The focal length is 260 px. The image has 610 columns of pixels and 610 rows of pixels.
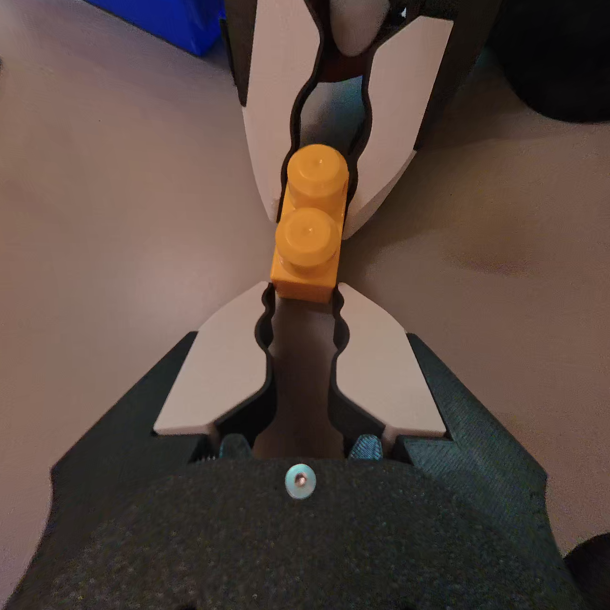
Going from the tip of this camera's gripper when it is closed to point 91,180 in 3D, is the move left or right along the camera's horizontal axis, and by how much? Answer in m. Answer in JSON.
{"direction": "left", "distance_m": 0.145}

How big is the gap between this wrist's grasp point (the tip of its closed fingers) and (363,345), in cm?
6.4

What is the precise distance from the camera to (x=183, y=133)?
0.183 metres

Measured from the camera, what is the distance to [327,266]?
0.116 metres

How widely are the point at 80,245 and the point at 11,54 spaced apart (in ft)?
0.584

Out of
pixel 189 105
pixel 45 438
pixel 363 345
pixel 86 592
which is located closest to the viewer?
pixel 86 592

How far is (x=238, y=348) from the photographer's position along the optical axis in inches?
3.35

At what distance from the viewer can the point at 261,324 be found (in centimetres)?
9.8

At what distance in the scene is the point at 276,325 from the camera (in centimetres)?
15.5

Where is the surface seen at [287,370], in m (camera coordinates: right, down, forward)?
(-0.010, 0.038, 0.149)

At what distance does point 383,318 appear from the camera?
0.100 m

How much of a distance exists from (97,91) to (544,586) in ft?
1.044

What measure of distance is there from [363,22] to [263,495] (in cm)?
17.2

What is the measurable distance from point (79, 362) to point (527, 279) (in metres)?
0.276

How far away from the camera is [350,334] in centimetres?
9.2

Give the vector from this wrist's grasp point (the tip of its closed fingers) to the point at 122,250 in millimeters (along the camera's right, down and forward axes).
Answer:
(-116, -26, 21)

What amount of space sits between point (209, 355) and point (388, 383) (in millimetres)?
56

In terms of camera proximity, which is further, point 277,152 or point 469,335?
point 469,335

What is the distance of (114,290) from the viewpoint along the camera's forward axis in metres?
0.159

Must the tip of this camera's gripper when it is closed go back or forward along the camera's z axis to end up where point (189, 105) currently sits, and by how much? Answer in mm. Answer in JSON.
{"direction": "forward", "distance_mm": 45}

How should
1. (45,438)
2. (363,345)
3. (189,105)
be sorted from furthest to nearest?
1. (189,105)
2. (45,438)
3. (363,345)

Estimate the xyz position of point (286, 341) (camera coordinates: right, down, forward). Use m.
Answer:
(-0.011, 0.022, 0.153)

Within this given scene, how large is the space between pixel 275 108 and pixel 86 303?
0.509 feet

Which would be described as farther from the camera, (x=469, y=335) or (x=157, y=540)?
(x=469, y=335)

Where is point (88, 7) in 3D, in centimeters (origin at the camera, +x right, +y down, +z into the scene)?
(-17.6, -24.1, 20.8)

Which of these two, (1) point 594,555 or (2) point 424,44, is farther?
(1) point 594,555

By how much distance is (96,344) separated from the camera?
0.152 meters
